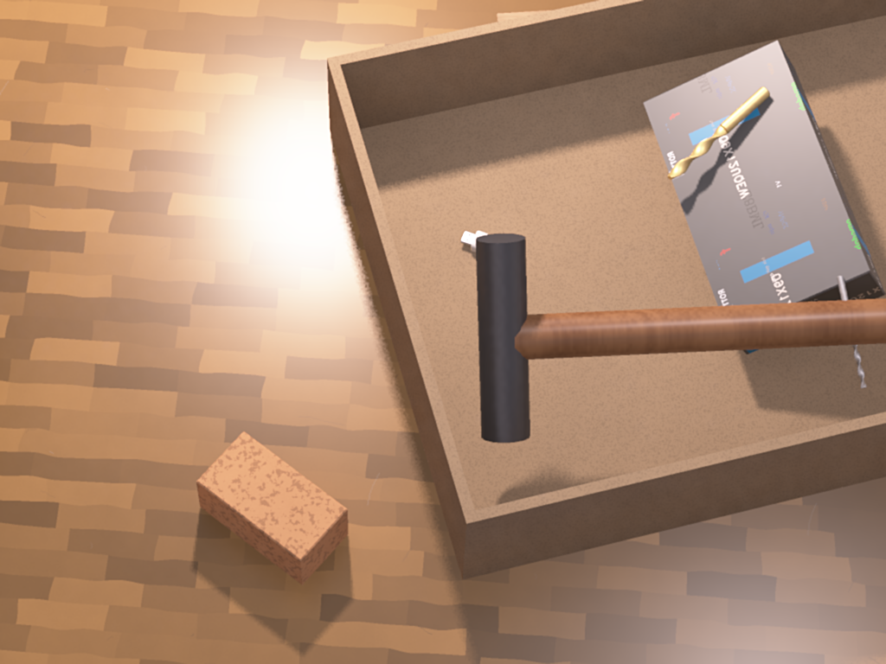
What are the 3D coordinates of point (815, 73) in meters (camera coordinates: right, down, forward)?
(0.226, -0.157, 1.540)

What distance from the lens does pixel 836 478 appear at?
4.587 feet

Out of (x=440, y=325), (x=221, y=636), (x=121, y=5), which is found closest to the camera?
(x=221, y=636)

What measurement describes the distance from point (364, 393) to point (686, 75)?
28.9 centimetres

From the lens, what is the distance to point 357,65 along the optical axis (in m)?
1.455

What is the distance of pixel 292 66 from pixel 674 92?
23.4 centimetres

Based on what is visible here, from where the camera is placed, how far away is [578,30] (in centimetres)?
148.5

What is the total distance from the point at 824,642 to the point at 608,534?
0.129 meters

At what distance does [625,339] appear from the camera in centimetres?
136.2

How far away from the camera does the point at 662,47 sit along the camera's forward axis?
5.001ft

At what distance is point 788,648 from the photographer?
1.367m

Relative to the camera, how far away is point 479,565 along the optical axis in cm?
136.9

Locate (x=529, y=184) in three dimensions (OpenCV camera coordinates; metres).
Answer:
(0.051, -0.087, 1.498)

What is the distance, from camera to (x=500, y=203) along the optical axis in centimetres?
149.2

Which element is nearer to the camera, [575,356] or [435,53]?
[575,356]

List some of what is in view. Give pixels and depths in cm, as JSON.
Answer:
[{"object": "box", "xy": [762, 188], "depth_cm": 143.8}]

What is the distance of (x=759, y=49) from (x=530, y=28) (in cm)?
13.3
